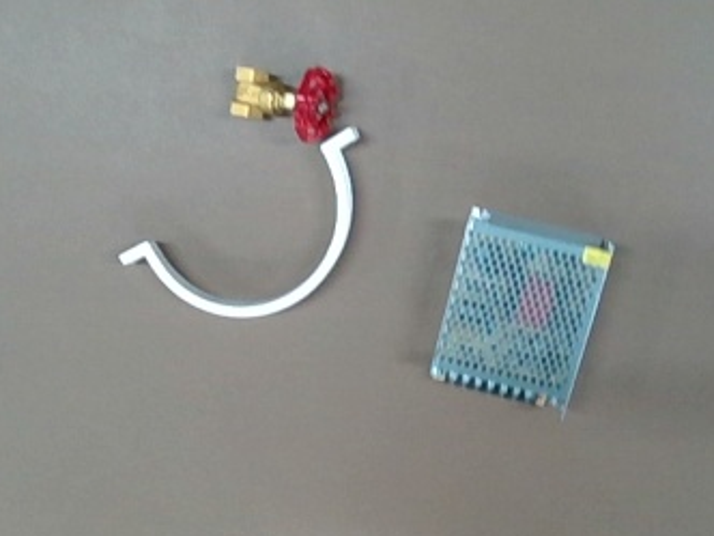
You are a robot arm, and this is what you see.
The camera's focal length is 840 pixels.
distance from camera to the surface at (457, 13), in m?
Roughly 0.593 metres.

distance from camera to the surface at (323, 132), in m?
Roughly 0.590 metres.

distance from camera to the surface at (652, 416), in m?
Roughly 0.617 metres.

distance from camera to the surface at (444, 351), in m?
Roughly 0.599 metres.

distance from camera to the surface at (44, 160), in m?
Roughly 0.640 metres.

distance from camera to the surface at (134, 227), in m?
Roughly 0.640 metres.

